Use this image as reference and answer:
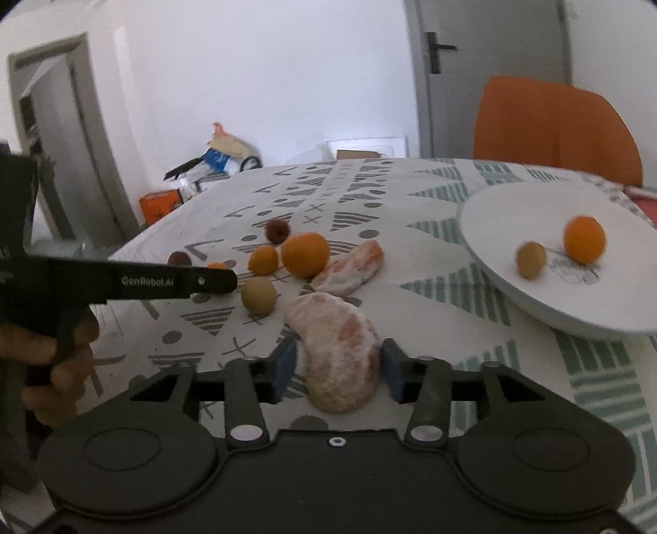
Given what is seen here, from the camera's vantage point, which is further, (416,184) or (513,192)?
(416,184)

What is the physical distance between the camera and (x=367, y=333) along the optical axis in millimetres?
139

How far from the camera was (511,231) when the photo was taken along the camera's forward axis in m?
0.230

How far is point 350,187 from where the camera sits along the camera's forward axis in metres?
0.384

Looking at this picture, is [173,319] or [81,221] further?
[81,221]

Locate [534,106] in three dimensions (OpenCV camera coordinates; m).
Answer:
(0.470, -0.394, 0.545)

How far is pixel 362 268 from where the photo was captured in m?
0.218

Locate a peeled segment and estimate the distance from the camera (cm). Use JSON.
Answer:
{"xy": [335, 353], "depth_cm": 12.9}

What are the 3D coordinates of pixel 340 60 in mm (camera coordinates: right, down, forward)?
(16, -1144, 1385)

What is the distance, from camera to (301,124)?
65.64 inches

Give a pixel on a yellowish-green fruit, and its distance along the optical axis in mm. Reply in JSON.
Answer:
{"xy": [258, 295], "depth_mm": 208}

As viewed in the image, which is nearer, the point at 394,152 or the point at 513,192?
the point at 513,192

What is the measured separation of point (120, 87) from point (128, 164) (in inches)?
28.35

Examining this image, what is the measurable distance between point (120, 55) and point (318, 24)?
5.817ft

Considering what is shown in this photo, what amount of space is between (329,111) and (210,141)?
0.840 metres

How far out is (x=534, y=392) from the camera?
0.065 metres

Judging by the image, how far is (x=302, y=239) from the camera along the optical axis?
0.235 meters

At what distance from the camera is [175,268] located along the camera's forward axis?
15.3 centimetres

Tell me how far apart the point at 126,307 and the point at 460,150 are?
1660mm
